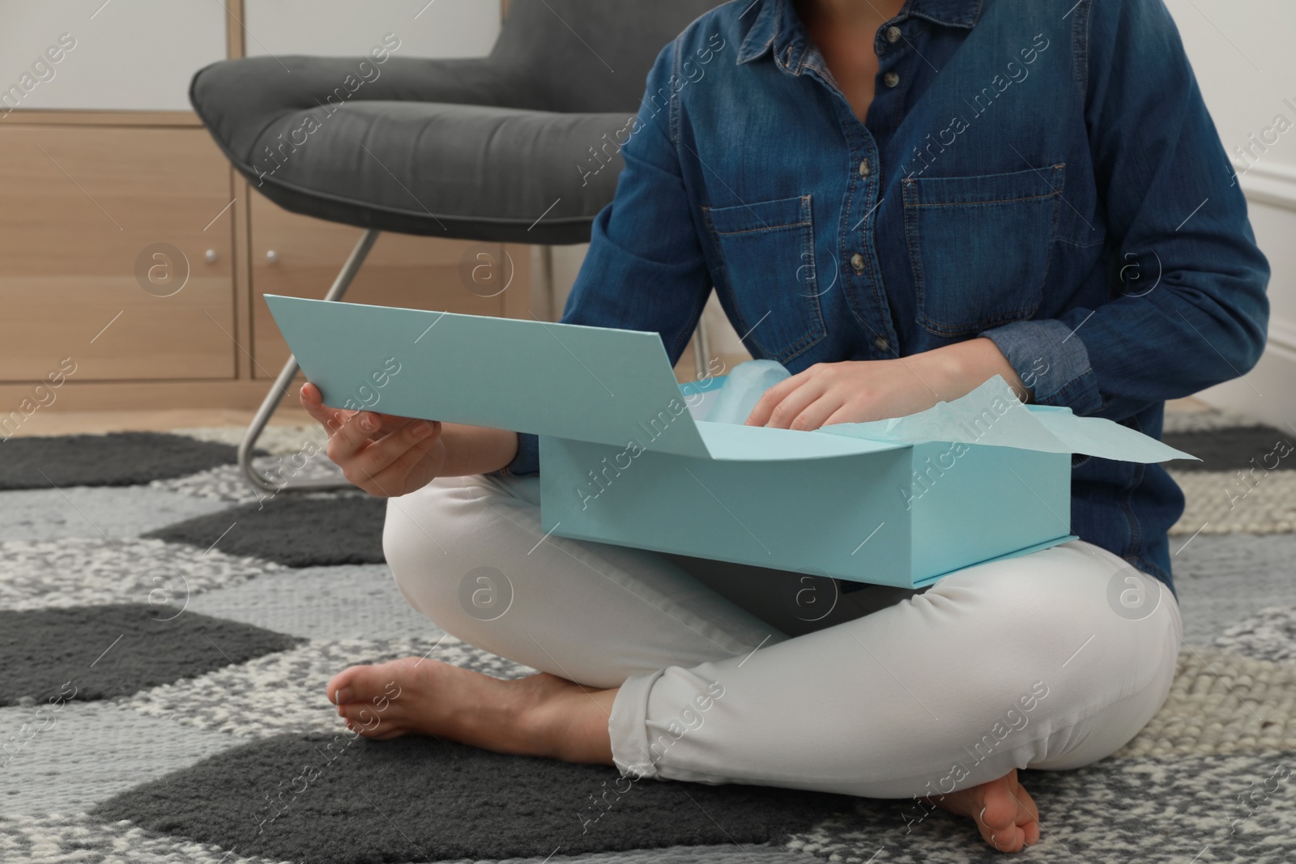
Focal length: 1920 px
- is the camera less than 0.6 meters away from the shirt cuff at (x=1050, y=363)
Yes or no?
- No
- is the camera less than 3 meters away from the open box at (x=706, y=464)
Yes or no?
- Yes
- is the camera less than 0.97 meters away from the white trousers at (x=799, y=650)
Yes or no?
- No
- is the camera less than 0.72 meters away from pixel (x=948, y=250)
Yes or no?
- No
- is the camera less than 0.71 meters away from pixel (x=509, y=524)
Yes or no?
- No
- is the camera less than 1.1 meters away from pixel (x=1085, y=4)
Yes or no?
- No
